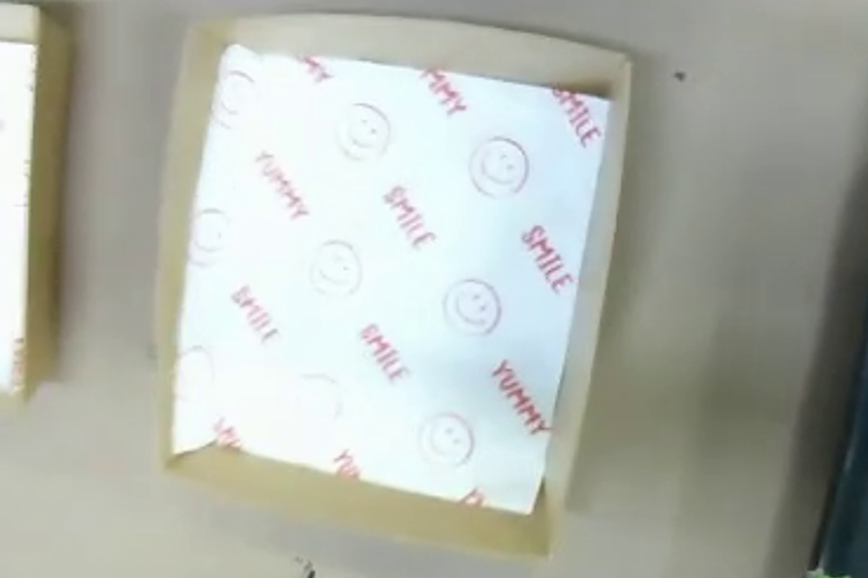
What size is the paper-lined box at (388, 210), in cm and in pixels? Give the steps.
True size ≈ 15.7 cm
Edge pixels: (344, 522), (416, 19)
Apparent size = √((416 − 344)² + (522 − 19)²) = 508 px
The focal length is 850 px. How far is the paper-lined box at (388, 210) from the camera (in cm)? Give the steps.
Distance from the camera = focal length × true size / apparent size = 850 × 15.7 / 508 = 26.3 cm
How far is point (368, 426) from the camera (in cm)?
27.4
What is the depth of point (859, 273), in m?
0.241
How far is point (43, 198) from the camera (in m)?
0.259
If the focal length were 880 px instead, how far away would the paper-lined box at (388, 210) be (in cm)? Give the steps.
Distance from the camera = focal length × true size / apparent size = 880 × 15.7 / 508 = 27.2 cm
